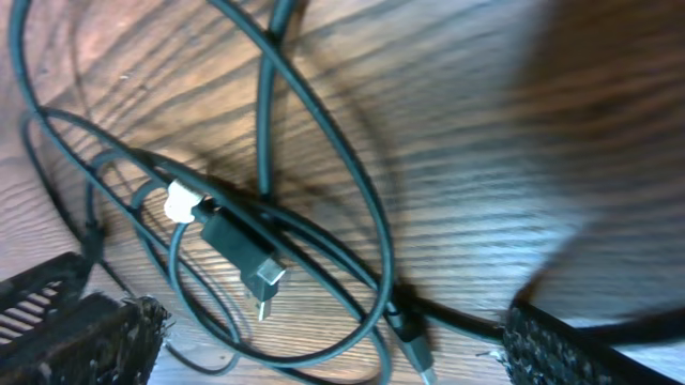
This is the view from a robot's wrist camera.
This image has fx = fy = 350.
Operator: What's the lateral misalignment of the black USB plug at x=233, y=240 relative to the jaws?
Robot: Left by 35 millimetres
Operator: Measured only along the gripper's pointing direction, how far away from the fingertips is the black USB plug at x=233, y=240?
Robot: Approximately 26 millimetres
Operator: State the up/down offset of the black USB plug at x=233, y=240 from the gripper's pointing line in the end effector's frame.
Robot: Up by 8 millimetres
